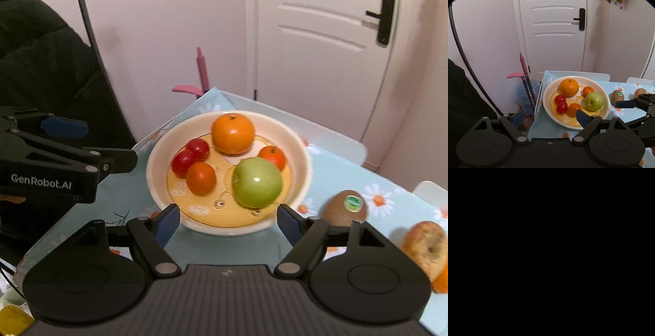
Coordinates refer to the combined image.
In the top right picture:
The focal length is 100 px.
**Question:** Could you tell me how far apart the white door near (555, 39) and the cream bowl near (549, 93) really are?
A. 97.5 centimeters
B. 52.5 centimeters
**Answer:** A

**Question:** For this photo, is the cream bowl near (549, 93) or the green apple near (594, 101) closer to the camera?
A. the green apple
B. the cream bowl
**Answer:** A

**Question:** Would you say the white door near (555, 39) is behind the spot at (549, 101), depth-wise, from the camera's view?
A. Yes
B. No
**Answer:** A

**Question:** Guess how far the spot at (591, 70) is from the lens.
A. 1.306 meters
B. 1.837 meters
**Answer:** A

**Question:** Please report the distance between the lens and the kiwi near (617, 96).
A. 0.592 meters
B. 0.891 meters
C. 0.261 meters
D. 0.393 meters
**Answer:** C

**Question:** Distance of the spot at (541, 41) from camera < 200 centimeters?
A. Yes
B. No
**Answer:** A

